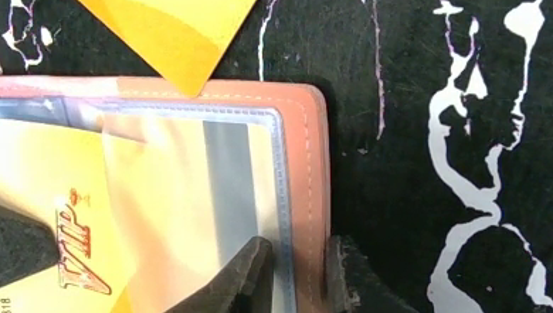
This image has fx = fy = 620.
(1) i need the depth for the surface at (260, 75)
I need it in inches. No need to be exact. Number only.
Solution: 6
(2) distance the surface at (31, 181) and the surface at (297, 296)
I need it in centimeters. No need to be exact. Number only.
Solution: 8
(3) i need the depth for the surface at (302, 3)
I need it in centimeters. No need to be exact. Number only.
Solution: 13
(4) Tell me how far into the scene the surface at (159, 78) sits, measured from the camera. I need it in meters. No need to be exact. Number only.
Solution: 0.15
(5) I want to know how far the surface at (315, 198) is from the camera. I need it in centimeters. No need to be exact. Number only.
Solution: 14
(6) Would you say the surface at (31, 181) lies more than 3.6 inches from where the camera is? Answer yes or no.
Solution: yes
